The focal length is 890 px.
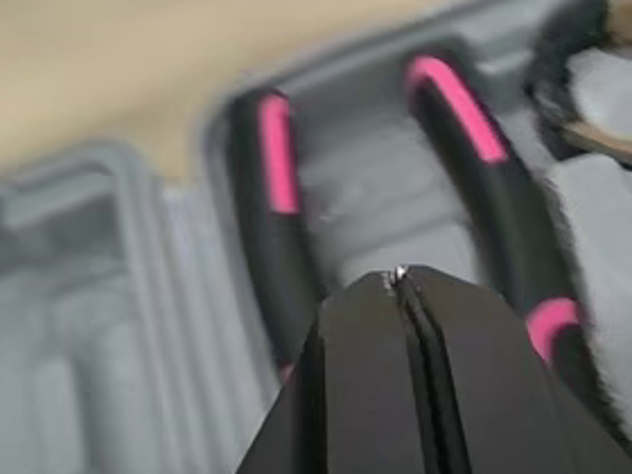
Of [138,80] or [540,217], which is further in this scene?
[138,80]

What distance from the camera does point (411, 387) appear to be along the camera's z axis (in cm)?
7.2

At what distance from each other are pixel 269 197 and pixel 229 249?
0.013 meters

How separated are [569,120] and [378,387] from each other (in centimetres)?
11.7

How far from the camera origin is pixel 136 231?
17.9 cm

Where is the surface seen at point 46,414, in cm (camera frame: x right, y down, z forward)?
(-5.3, 3.4, 17.3)

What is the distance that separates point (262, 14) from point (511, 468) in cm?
17.8

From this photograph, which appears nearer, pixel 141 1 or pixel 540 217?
pixel 540 217

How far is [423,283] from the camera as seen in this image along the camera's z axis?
0.088 m

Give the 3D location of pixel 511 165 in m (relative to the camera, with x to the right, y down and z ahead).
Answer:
(0.036, -0.013, 0.164)

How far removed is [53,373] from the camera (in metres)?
0.176

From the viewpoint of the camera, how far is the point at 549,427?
0.068m

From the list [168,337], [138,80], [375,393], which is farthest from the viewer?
[138,80]

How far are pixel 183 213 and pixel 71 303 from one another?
0.031m

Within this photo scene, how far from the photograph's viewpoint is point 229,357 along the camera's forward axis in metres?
0.164

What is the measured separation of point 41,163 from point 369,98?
72mm

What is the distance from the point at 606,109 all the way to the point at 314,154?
0.061 metres

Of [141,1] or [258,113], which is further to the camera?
[141,1]

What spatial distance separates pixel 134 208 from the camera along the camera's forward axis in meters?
0.182

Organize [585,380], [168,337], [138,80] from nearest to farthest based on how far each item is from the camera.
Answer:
[585,380] < [168,337] < [138,80]

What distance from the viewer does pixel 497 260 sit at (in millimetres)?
160

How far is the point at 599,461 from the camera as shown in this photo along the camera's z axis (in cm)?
6.7

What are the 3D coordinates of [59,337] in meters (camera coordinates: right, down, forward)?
(-0.053, 0.020, 0.182)
